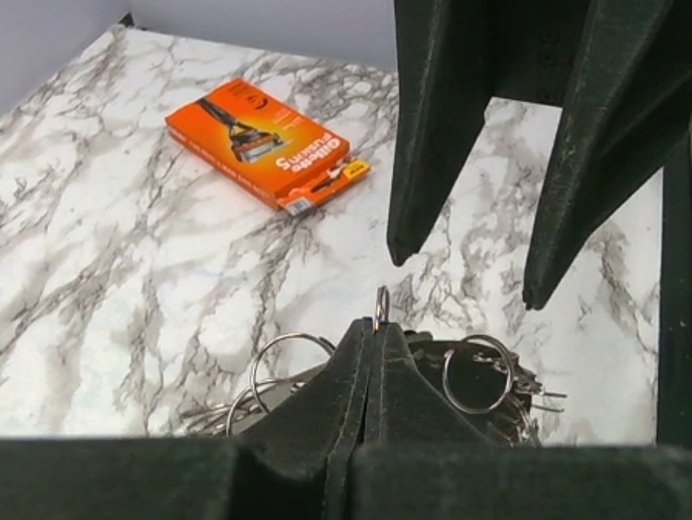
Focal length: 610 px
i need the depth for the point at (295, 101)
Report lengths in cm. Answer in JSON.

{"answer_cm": 69.5}

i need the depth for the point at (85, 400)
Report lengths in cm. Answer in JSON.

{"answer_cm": 46.3}

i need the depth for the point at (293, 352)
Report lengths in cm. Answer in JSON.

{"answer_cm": 47.6}

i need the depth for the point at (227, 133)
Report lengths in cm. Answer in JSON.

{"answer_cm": 62.6}

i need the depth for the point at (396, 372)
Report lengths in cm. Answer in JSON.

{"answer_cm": 10.8}

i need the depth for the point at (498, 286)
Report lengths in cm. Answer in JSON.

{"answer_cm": 50.3}

